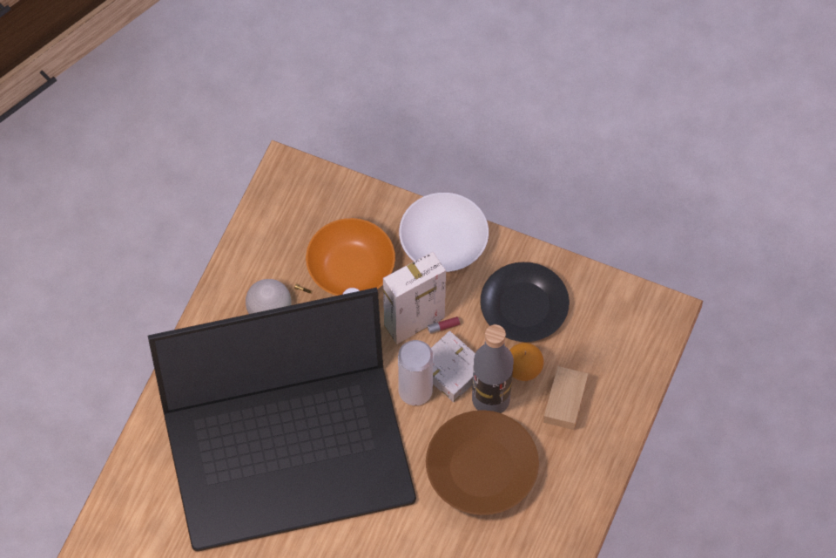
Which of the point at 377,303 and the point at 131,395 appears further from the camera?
the point at 131,395

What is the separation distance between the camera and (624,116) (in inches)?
206.79

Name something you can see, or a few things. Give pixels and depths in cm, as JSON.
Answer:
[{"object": "box", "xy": [414, 297], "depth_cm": 410.0}, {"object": "bottle", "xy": [492, 372], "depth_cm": 402.3}]

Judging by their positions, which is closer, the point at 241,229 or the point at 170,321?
the point at 241,229

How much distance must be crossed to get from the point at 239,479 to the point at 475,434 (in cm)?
37.2

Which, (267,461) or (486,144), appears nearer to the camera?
(267,461)

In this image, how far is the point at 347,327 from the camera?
4062 millimetres

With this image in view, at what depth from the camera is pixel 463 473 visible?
161.65 inches

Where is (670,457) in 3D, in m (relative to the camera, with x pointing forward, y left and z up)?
(4.926, -0.466, -0.328)

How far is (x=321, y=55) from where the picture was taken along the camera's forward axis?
531.4cm

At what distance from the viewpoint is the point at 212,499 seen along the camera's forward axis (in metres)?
4.078

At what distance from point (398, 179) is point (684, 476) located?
815 millimetres

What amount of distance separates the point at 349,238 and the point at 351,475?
41.0 cm

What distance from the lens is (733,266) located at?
5104 mm

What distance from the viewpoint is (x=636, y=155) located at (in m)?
5.213

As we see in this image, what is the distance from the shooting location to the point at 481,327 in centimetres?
422.3

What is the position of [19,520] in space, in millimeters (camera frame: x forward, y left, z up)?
(4867, 725, -438)

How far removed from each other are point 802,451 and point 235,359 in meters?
1.329
